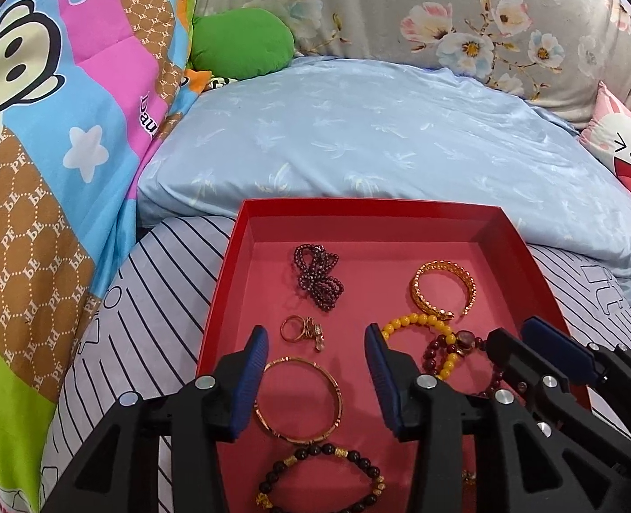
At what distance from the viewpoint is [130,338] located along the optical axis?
0.581 feet

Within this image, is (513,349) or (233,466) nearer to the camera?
(513,349)

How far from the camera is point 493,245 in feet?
0.729

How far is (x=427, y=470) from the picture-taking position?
4.2 cm

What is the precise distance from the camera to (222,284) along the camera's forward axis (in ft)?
0.532

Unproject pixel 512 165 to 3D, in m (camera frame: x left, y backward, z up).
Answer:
(-0.297, -0.311, 0.138)

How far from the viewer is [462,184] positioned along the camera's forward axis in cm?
26.4

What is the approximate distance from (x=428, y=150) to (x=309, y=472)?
358 millimetres

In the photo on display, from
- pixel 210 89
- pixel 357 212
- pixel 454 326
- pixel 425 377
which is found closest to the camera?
pixel 425 377

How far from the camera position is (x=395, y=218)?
0.224 m

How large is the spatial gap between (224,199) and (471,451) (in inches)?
12.08

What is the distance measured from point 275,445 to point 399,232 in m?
0.197

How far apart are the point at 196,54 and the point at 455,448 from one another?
85.3 cm

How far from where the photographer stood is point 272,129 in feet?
1.103

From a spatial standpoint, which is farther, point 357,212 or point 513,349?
point 357,212

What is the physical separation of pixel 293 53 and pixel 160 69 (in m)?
0.584

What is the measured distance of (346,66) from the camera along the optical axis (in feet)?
2.262

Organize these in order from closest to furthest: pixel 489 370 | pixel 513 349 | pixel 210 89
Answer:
pixel 513 349
pixel 489 370
pixel 210 89

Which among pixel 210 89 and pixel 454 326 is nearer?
pixel 454 326

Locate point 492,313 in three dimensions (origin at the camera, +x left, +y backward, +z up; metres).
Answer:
(-0.149, -0.190, -0.048)

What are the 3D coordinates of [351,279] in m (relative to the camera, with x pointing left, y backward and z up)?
(-0.029, -0.217, -0.019)

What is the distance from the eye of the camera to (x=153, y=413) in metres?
0.064

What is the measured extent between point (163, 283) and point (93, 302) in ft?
0.308
